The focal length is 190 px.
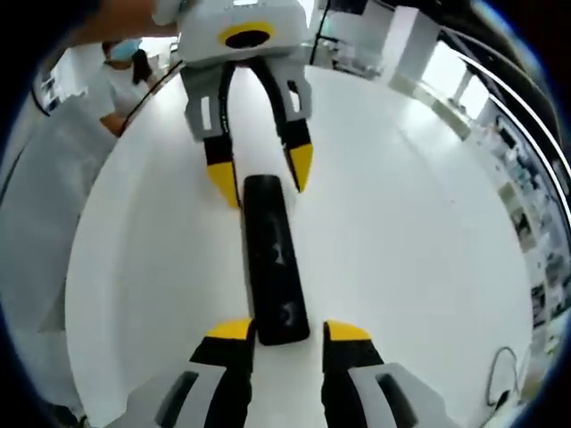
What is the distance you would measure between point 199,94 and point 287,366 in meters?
0.220

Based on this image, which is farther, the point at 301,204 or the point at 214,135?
the point at 301,204

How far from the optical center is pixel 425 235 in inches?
7.91

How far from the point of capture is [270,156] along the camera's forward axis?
0.222 metres

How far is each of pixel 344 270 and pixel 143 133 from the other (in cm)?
37.1

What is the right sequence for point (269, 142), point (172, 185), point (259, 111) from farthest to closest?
1. point (259, 111)
2. point (269, 142)
3. point (172, 185)

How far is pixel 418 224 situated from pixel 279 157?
0.203m

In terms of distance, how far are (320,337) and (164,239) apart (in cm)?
16.6

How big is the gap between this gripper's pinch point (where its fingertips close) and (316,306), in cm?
2.6

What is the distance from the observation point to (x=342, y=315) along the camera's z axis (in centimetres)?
14.6

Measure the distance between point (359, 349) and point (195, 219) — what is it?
0.170 meters

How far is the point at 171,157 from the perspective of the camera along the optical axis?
204mm

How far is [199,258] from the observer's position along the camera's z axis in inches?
6.00

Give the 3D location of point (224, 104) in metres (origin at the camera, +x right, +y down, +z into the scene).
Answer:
(-0.049, -0.097, 0.119)

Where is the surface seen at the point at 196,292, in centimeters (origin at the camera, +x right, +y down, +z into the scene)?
(-7.5, 5.4, 13.8)

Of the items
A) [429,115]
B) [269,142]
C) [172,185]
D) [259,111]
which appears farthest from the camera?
[429,115]

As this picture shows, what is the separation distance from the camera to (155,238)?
15.3 centimetres

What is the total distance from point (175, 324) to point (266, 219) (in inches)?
4.74

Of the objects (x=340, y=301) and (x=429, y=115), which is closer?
(x=340, y=301)

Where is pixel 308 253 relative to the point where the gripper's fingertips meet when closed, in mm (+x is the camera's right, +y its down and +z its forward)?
(8, -32, 41)

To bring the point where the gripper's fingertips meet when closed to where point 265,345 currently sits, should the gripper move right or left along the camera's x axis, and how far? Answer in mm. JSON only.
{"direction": "left", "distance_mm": 27}

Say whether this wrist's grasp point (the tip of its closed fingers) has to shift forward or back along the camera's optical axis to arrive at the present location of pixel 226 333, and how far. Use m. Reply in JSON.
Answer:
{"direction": "back", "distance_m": 0.043}

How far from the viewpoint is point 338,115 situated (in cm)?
31.0

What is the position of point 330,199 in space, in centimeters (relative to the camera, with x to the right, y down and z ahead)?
(4.8, -3.1, 20.2)

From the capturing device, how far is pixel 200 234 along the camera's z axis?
16.2cm

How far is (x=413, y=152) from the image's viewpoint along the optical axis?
0.299 meters

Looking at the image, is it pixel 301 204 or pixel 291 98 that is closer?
pixel 291 98
